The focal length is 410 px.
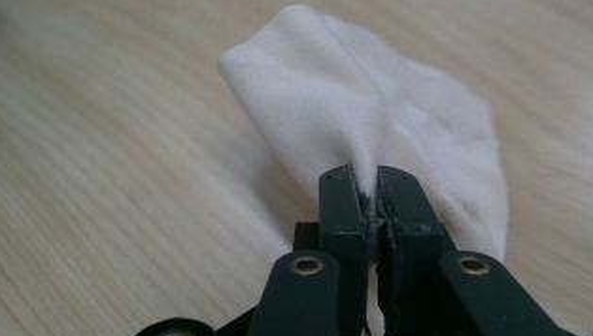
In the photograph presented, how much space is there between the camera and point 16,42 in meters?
0.199

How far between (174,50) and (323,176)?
0.127 metres

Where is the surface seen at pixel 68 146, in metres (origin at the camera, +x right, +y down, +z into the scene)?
(-0.088, -0.008, 0.167)

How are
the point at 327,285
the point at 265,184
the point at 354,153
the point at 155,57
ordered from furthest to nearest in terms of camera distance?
the point at 155,57 > the point at 265,184 > the point at 354,153 > the point at 327,285

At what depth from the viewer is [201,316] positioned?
13.0 cm

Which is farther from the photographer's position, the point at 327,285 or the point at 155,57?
the point at 155,57

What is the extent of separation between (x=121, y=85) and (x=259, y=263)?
101 mm

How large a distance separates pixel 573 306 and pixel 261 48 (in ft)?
0.425

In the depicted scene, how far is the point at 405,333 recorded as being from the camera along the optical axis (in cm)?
7.5

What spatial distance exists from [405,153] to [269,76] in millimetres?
46

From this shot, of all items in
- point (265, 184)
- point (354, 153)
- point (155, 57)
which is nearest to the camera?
point (354, 153)

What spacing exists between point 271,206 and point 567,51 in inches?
6.04

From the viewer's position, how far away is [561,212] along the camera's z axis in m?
0.139

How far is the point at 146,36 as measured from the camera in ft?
0.648

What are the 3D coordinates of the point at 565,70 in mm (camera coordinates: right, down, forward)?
(120, -44, 173)

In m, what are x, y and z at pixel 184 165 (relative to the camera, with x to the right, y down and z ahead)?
(-0.042, -0.001, 0.159)

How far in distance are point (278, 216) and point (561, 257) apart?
9.8 centimetres

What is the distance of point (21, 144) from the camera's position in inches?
6.64

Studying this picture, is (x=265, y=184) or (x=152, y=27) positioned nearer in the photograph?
(x=265, y=184)

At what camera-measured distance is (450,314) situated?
6.3 centimetres

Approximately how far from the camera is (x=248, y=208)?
0.148 m

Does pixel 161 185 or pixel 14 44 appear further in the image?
pixel 14 44

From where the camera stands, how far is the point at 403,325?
2.95 inches
